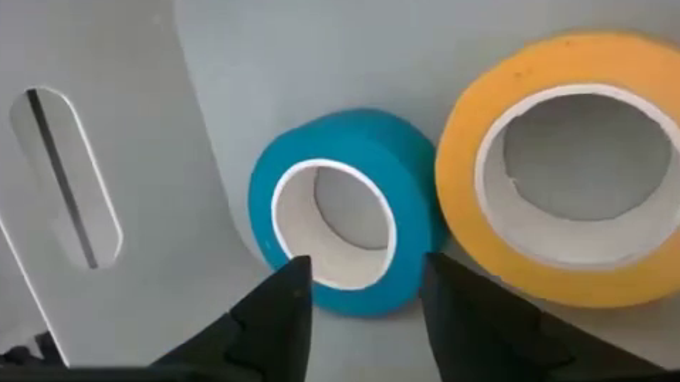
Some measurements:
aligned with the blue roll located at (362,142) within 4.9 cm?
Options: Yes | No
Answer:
Yes
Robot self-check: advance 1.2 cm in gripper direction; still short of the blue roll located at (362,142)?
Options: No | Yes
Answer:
Yes
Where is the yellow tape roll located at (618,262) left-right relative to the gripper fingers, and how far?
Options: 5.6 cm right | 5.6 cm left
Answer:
5.6 cm right
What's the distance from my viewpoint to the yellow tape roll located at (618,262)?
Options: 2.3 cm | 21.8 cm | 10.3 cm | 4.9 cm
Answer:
10.3 cm
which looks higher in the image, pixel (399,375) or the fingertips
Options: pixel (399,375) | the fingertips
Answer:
the fingertips
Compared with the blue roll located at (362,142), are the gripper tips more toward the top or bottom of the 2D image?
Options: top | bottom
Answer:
bottom
